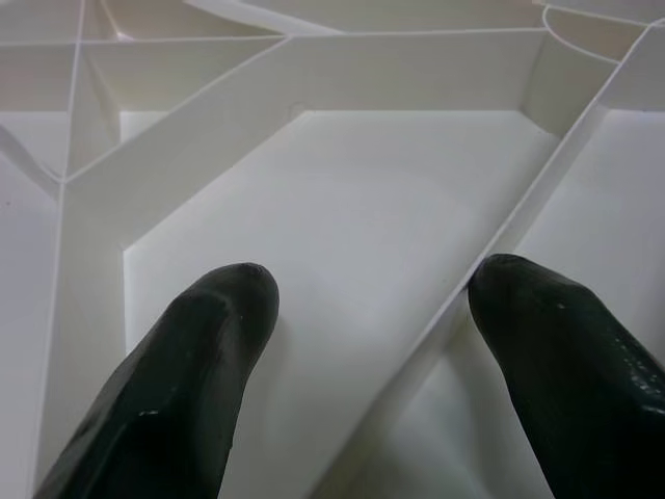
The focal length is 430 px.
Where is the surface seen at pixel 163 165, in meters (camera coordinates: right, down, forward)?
(-0.060, -0.029, 0.145)

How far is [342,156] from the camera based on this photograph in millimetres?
164

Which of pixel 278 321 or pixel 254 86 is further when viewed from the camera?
pixel 254 86

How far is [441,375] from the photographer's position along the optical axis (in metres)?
0.108

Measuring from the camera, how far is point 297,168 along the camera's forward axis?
0.162 m

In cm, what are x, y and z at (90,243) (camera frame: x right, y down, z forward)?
(-7.5, -0.2, 12.7)

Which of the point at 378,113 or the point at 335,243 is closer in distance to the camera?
the point at 335,243

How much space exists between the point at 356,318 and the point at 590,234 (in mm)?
75

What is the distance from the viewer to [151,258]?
0.457ft

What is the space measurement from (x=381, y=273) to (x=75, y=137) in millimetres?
119

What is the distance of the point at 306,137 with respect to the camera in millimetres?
173

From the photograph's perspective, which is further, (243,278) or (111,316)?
(111,316)

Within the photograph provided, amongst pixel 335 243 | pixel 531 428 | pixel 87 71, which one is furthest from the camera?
pixel 87 71

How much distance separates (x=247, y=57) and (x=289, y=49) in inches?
0.82

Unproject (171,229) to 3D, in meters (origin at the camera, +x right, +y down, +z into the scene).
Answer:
(-0.059, -0.007, 0.148)

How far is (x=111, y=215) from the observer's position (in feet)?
0.450

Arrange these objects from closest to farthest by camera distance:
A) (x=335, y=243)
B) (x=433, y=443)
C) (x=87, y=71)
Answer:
1. (x=433, y=443)
2. (x=335, y=243)
3. (x=87, y=71)

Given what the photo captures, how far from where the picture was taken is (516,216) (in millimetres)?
123

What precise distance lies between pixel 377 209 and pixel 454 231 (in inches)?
1.04

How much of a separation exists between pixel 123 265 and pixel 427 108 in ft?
0.429

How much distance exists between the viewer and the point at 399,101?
17.5 centimetres

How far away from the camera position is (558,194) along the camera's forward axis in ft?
0.451

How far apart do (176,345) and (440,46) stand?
0.143m
